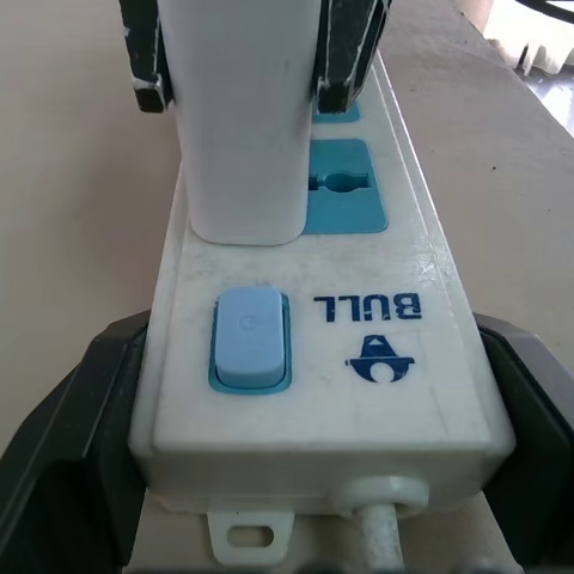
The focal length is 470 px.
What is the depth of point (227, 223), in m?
0.091
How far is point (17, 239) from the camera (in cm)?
14.0
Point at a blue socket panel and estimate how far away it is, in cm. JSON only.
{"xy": [347, 188], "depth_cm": 10.9}
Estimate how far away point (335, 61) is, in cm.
7.1
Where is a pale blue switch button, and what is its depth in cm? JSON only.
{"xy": [250, 342], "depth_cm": 7.6}
